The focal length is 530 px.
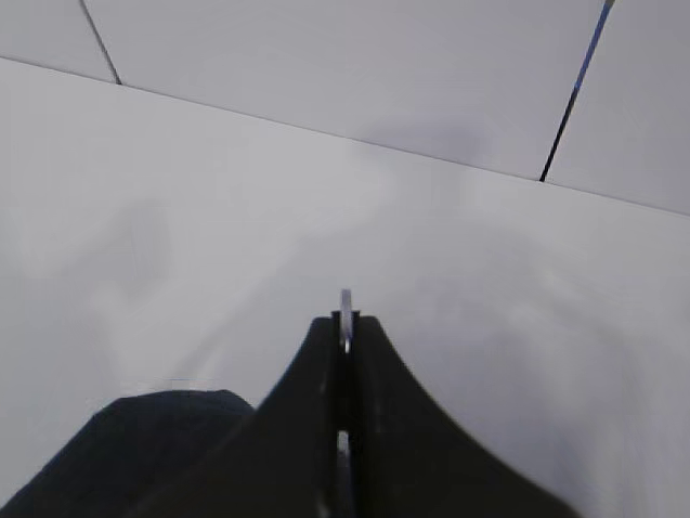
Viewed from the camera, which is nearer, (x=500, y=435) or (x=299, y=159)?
(x=500, y=435)

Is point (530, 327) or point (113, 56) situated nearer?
point (530, 327)

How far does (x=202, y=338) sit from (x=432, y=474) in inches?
12.25

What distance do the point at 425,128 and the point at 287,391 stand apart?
34.4 centimetres

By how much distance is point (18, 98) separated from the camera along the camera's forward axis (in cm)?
50.4

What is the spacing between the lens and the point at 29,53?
0.513 meters

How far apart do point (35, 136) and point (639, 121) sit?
480 mm

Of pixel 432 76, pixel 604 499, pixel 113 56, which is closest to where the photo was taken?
pixel 604 499

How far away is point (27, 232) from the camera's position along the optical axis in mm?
412

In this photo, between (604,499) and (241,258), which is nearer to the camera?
(604,499)

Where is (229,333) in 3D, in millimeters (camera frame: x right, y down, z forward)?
(-77, 49, 357)

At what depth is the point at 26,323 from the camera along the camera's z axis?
36.9 cm

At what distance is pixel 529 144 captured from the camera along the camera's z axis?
1.237ft

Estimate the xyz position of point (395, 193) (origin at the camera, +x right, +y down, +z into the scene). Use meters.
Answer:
(0.040, -0.051, 0.413)

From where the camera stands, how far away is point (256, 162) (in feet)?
1.447

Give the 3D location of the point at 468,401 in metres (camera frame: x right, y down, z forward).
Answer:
(0.074, 0.085, 0.322)

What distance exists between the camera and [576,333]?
1.120 feet

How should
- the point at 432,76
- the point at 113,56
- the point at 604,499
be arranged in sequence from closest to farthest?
the point at 604,499 → the point at 432,76 → the point at 113,56

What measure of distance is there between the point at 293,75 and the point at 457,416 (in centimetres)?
27.3

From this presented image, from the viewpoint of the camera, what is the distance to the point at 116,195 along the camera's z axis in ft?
1.408

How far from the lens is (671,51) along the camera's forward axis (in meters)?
0.288

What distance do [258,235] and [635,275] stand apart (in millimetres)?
266

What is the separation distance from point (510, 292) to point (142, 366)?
0.815ft
